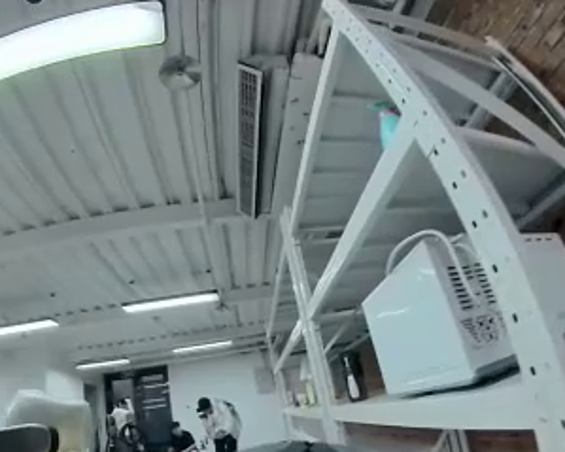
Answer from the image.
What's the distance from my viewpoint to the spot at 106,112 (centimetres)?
169.3 centimetres
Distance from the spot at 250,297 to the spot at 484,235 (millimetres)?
3887 millimetres
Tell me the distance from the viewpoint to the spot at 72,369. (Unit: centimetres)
408.5 centimetres
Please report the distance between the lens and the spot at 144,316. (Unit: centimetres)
399.6 centimetres
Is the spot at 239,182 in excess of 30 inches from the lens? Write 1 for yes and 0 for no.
1
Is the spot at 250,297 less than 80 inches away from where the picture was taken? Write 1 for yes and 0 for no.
0
